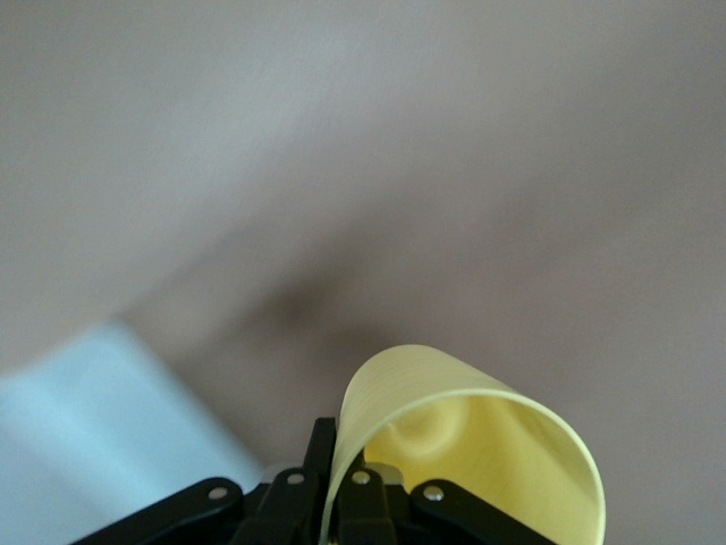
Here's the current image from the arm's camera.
Query: Could you tell me how far apart the point at <90, 493> and the point at <81, 430> really are?
Result: 4.5 centimetres.
Query: What is the depth value of the point at <90, 493>?
Result: 27.9 centimetres.
Query: The point at <425, 279> is how far from the point at <334, 200>?
Result: 7.7 centimetres.
Query: What distance separates the point at <484, 179> from the point at <100, 369>?
Result: 26.0 centimetres.
Query: Depth of the point at <81, 430> from the viewer?
Result: 26.8 centimetres.
